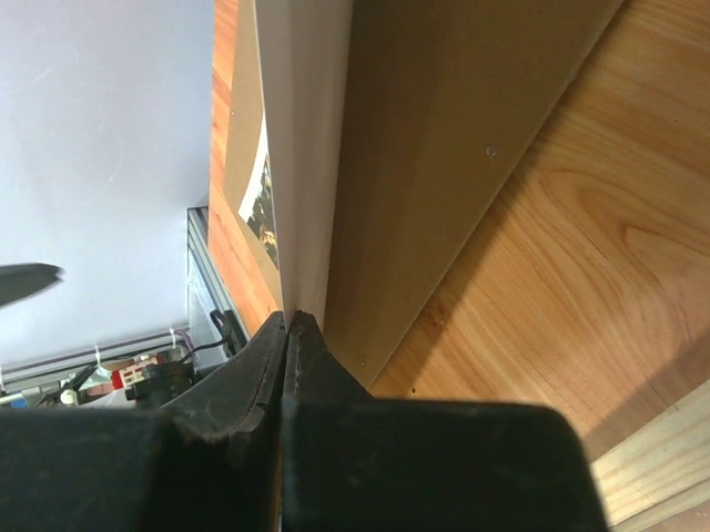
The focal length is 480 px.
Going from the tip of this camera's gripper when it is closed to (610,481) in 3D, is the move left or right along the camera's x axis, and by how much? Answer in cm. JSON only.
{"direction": "right", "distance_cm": 9.1}

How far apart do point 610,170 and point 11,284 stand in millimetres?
214

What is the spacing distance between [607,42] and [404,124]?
0.345 feet

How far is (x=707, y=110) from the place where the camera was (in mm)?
148

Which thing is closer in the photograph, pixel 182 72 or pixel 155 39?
pixel 155 39

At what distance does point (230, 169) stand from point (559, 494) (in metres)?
0.520

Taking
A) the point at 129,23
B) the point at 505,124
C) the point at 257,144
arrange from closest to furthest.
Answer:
the point at 505,124 < the point at 257,144 < the point at 129,23

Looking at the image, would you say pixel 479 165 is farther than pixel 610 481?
Yes

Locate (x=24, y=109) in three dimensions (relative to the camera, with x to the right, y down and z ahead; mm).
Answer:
(-398, -190, 532)

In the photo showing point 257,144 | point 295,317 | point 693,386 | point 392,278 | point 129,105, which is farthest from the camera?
point 129,105

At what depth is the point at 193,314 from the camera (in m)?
0.858

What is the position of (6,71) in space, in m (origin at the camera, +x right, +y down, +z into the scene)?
(-0.395, -0.221, 0.496)

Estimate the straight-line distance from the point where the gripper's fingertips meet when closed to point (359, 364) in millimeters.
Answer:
210

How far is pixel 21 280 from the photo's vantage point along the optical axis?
0.514ft

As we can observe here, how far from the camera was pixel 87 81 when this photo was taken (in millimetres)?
547

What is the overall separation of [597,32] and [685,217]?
0.067m

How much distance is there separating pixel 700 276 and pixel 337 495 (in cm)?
16.7

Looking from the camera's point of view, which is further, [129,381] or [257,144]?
[129,381]

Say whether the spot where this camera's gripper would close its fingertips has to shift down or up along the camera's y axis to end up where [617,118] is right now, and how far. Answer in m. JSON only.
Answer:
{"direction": "up", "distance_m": 0.067}

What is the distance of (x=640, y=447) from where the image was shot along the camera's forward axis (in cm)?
12.7

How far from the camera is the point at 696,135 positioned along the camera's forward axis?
0.497 ft

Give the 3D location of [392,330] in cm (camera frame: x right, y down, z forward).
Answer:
(2.3, 4.1, 30.6)

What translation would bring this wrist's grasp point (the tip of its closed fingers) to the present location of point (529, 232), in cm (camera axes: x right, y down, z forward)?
(9.4, -3.1, 6.0)

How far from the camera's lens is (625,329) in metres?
0.181

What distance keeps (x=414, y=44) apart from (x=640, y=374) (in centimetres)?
17.2

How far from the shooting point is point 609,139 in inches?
6.79

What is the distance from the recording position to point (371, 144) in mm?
282
